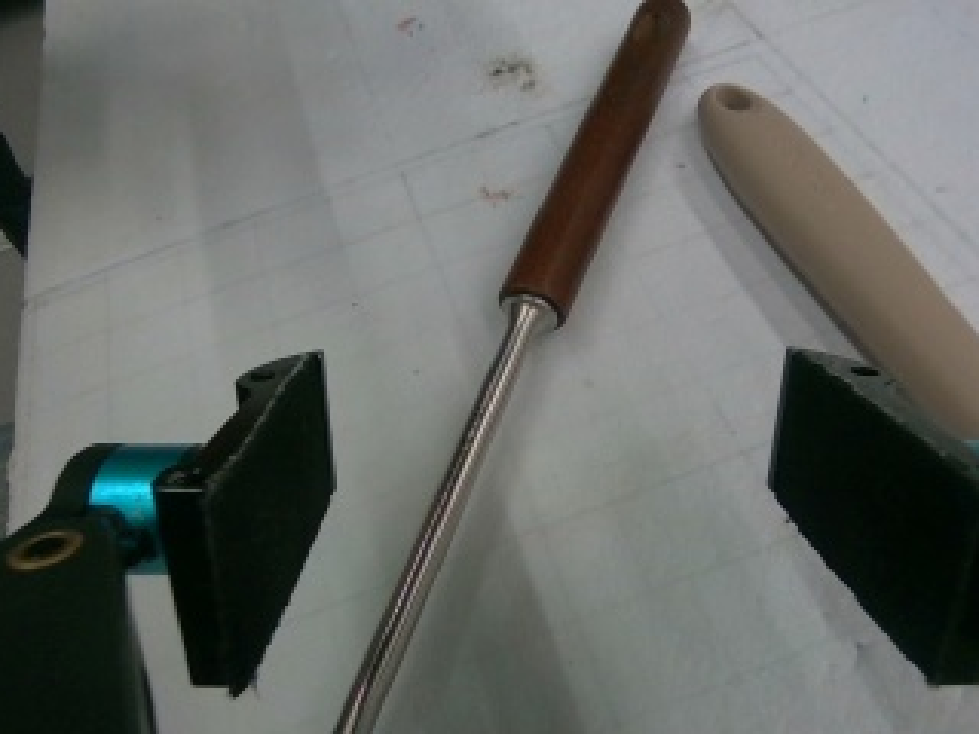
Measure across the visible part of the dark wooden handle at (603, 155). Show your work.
Actual size ≈ 1.6 cm
Endpoints: (573, 142), (629, 167)
Size in the image = sqrt((629 - 573)^2 + (167 - 142)^2) = 61 px
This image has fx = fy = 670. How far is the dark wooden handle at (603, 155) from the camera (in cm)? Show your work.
Distance from the camera = focal length * actual size / size in the image = 670 * 1.6 / 61 = 17.6 cm
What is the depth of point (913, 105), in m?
0.190
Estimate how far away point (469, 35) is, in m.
0.238
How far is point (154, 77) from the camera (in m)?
0.255
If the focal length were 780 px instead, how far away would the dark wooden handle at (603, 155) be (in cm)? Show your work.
Distance from the camera = focal length * actual size / size in the image = 780 * 1.6 / 61 = 20.5 cm
